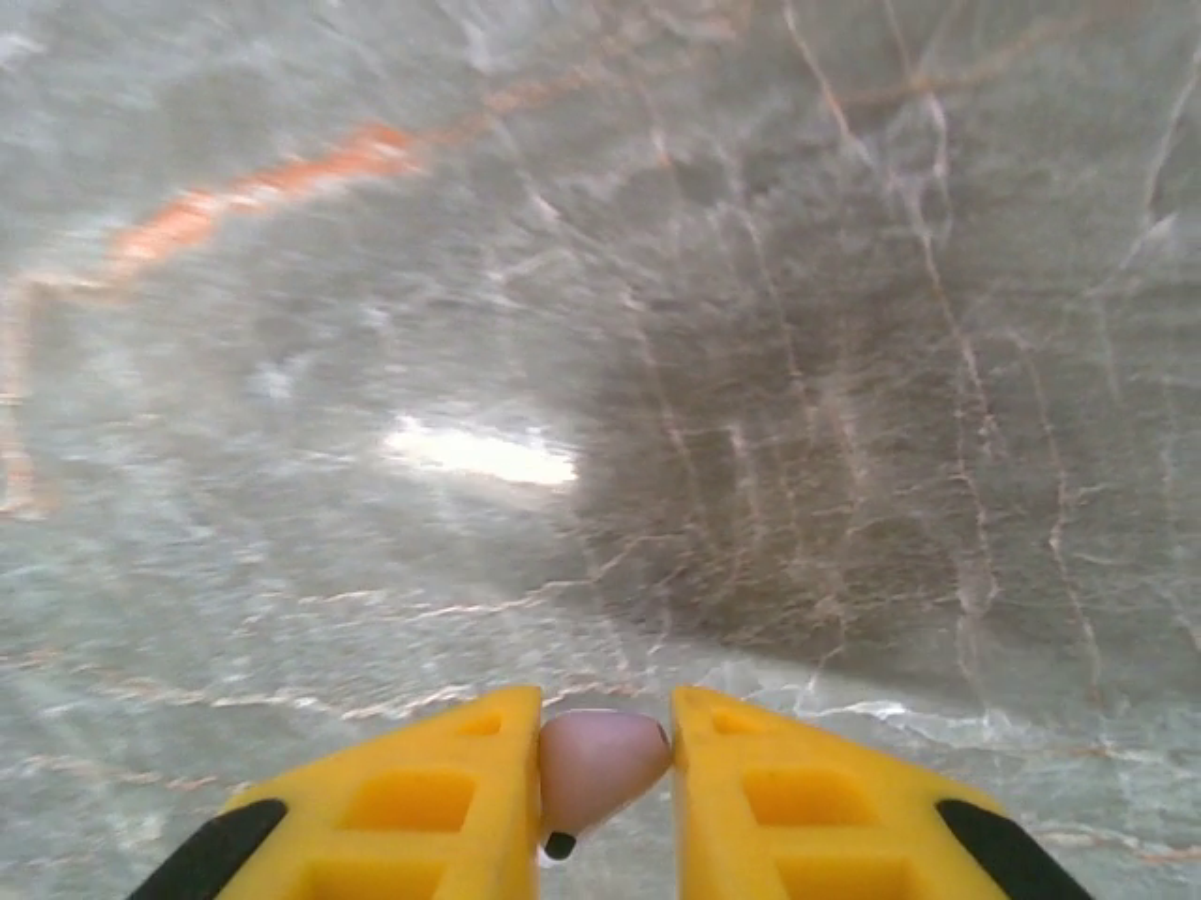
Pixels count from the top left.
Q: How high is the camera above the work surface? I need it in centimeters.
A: Roughly 8.7 centimetres.
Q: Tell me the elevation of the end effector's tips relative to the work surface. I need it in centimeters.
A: Roughly 1.6 centimetres.
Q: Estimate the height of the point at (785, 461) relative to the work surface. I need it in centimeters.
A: Roughly 0.0 centimetres.
